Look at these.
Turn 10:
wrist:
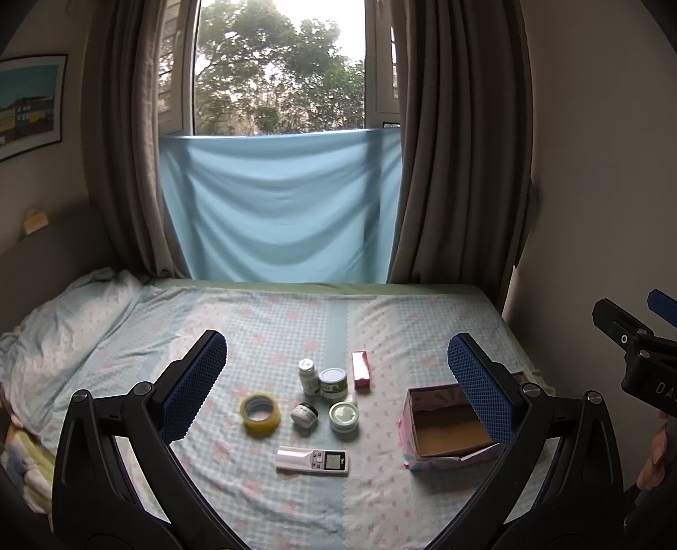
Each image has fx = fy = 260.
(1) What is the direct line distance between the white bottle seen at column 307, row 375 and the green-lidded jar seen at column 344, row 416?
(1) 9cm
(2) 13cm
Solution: (2)
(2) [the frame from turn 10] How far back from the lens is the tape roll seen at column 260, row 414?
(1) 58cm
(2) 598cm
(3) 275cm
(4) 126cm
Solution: (1)
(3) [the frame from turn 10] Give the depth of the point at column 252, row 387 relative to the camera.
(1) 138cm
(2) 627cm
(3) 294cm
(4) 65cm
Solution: (4)
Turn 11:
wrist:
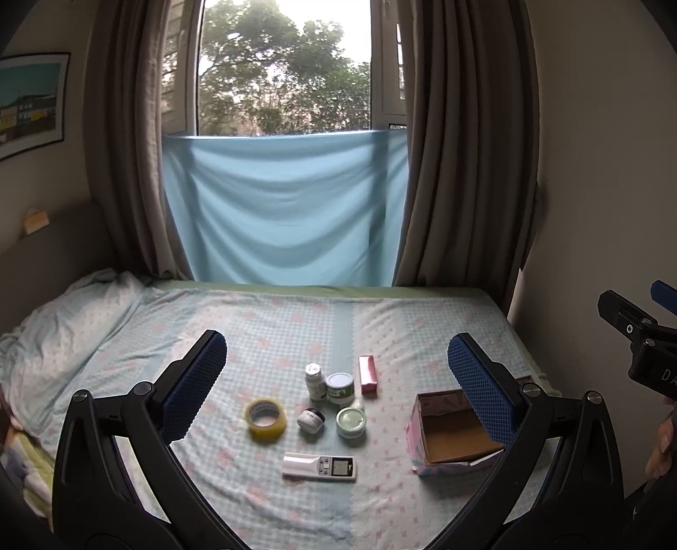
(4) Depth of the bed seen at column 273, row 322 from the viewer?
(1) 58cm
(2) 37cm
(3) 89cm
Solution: (3)
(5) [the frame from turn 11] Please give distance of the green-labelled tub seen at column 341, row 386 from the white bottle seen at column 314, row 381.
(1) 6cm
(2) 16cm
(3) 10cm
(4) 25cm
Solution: (1)
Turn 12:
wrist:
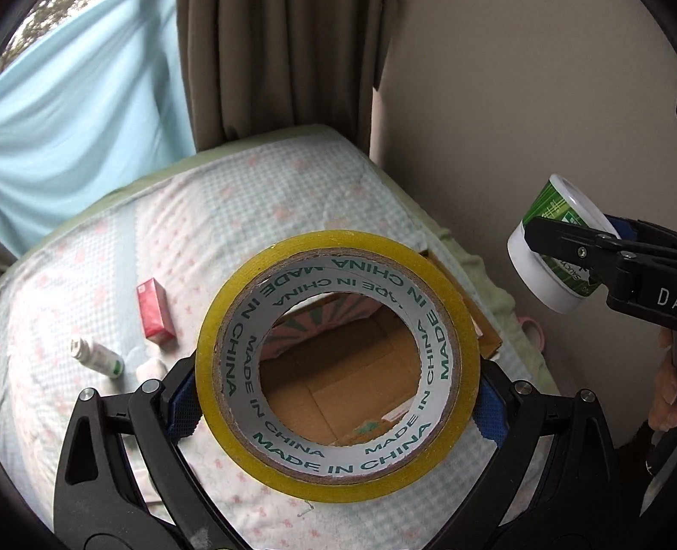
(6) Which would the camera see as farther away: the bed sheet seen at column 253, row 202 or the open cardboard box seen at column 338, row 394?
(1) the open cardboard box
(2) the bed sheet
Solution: (2)
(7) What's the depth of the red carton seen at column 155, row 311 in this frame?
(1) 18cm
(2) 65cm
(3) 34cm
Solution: (3)
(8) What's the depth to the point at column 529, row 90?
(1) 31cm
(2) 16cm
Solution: (1)
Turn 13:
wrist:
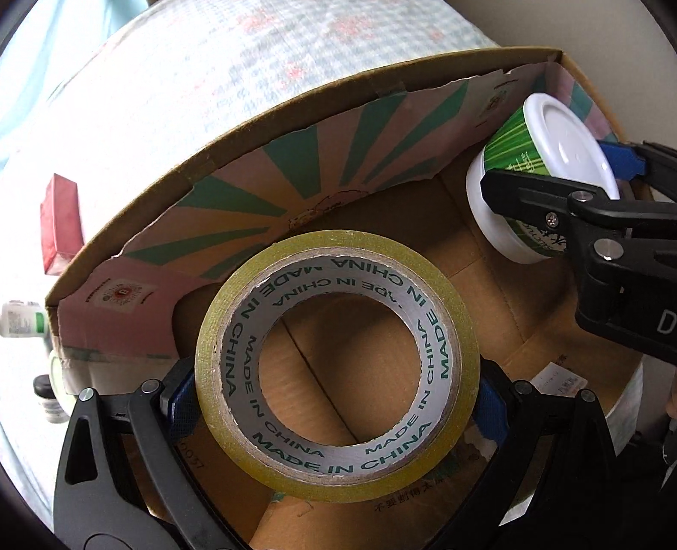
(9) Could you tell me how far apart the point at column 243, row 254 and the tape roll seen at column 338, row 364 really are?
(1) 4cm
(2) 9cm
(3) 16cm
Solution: (2)
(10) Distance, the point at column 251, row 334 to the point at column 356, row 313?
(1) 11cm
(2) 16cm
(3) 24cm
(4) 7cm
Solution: (4)
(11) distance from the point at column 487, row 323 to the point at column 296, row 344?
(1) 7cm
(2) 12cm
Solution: (2)
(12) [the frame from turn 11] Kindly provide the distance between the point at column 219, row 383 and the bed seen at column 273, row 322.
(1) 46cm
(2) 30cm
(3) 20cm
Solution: (2)
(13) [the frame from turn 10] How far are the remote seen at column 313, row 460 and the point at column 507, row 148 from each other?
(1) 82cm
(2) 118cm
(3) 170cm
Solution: (2)
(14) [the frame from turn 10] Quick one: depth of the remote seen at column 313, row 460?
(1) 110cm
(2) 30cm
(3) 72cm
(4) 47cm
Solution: (4)
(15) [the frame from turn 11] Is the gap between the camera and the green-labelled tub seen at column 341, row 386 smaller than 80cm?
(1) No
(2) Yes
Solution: (2)
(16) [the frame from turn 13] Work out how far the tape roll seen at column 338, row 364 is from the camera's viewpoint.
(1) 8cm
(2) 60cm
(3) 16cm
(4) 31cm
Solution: (3)
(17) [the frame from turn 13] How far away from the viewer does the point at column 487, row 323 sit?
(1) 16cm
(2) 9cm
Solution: (1)
